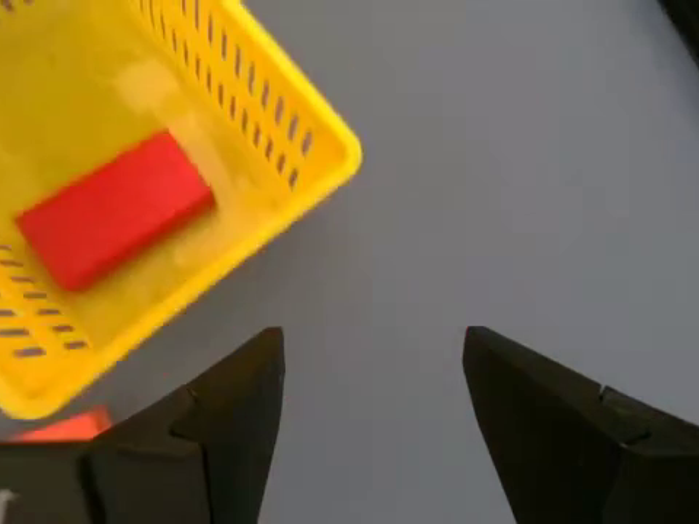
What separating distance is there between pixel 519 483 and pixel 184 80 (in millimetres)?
170

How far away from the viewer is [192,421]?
0.061 metres

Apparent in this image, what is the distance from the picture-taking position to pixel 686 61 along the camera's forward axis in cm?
22.1

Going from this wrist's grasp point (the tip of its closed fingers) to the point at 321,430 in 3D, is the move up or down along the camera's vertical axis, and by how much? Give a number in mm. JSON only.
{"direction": "down", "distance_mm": 40}

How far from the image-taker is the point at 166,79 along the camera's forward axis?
17.5cm

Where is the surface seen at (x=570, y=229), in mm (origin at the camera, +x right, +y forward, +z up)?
(90, 196, 13)

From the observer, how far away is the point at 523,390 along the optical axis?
8.0 centimetres

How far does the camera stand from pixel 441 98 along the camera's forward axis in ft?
0.645

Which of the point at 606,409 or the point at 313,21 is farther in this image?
the point at 313,21

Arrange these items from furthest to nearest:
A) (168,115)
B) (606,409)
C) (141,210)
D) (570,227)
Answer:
(570,227) → (168,115) → (141,210) → (606,409)

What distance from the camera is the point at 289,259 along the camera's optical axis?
0.174 metres

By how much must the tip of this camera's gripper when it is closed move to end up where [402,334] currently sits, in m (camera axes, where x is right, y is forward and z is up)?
(0.014, 0.067, -0.008)

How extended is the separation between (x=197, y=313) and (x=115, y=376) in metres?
0.034

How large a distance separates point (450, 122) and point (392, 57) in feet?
0.120

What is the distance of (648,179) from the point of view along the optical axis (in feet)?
0.677

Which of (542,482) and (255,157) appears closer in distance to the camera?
(542,482)

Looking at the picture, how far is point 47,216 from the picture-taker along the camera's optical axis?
145 millimetres

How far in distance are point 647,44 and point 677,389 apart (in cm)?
15.2

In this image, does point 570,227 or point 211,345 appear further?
point 570,227

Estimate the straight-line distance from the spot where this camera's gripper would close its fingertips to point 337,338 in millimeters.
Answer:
64

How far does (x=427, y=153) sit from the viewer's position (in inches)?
7.54

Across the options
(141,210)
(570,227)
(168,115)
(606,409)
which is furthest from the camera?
(570,227)

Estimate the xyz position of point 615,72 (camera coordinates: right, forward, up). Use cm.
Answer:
(11.8, 21.3, 8.4)

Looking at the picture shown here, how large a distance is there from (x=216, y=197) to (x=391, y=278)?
0.236 feet

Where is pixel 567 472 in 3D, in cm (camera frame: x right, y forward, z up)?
(3.1, 6.9, -3.1)

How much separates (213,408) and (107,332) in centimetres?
11.2

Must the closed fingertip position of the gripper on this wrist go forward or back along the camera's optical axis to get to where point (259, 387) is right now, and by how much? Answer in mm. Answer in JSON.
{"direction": "back", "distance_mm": 30}
